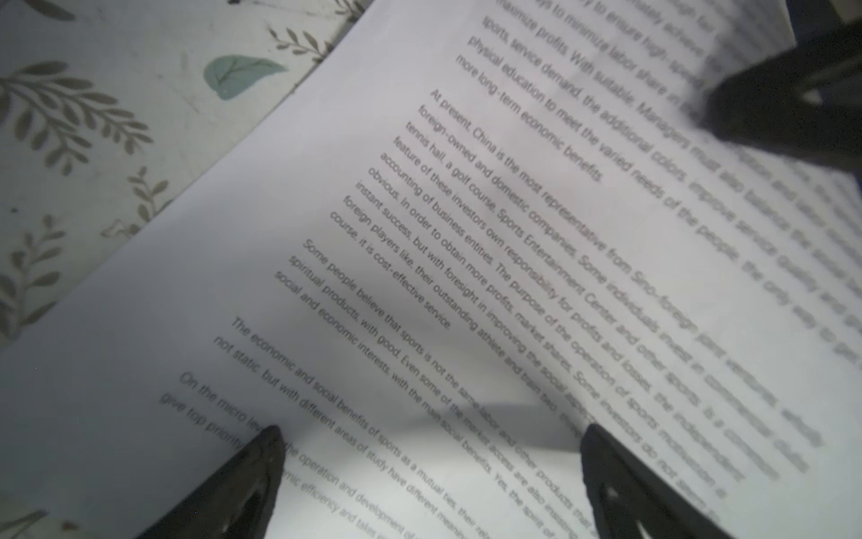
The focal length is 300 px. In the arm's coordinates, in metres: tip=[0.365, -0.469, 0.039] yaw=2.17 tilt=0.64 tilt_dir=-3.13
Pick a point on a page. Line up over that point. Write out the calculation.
Page: at (477, 259)
Spot straight below the gripper: (415, 427)
Error right in the image ≈ 0.016 m
Error up in the image ≈ 0.055 m
Image right, in the arm's axes = (cos(yaw), sin(yaw)) = (cos(2.17), sin(2.17)) = (-0.564, 0.826)
Image up, in the arm's axes = (-sin(yaw), cos(yaw)) = (-0.826, -0.564)
Move = error right × image right + error up × image up = 0.016 × (-0.564, 0.826) + 0.055 × (-0.826, -0.564) = (-0.054, -0.018) m
Target = tip + move = (0.365, -0.469) + (-0.054, -0.018) = (0.311, -0.487) m
Length of the move = √((-0.054)² + (-0.018)²) = 0.057 m
Lined up already (within 0.02 m)? 0.057 ≥ 0.02, so no
